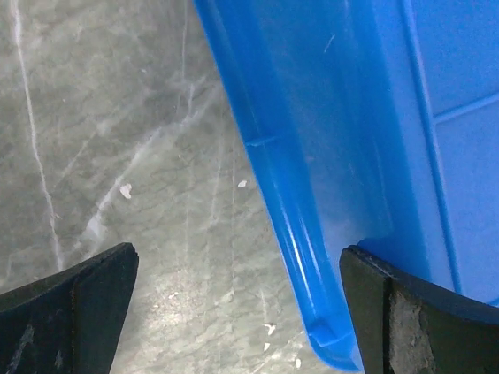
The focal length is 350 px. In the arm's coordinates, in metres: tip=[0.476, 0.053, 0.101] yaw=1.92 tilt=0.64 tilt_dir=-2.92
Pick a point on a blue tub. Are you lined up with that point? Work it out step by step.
Blue tub: pixel (381, 110)
Spot straight below the gripper: (234, 201)
Error right in the image: about 0.038 m
Error up in the image: about 0.057 m
Image right, in the arm's axes = (cos(yaw), sin(yaw)) = (cos(1.92), sin(1.92)) = (-0.342, 0.940)
Image up, in the arm's axes = (-sin(yaw), cos(yaw)) = (-0.940, -0.342)
Move = error right * image right + error up * image up = 0.038 * (-0.342, 0.940) + 0.057 * (-0.940, -0.342) = (-0.067, 0.016) m
Target = tip + move = (0.476, 0.053) + (-0.067, 0.016) = (0.409, 0.069) m
Length of the move = sqrt((-0.067)^2 + 0.016^2) = 0.069 m
Lined up (within 0.02 m)? 0.069 >= 0.02, so no
